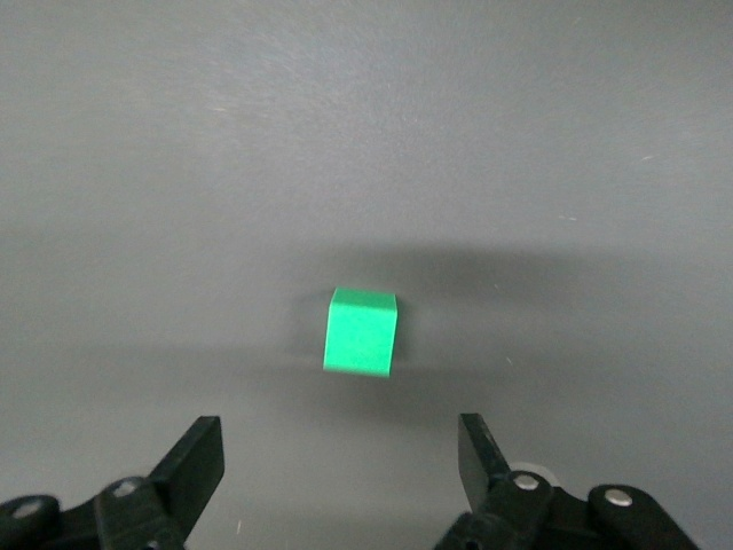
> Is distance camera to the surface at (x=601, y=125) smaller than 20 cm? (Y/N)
N.
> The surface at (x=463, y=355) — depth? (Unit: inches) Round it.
10 in.
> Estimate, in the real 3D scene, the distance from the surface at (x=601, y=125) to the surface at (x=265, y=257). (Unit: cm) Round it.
20 cm.
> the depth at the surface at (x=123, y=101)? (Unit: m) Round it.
0.24 m.
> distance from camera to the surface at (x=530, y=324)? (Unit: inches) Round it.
10 in.
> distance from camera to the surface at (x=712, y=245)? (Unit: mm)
248 mm.
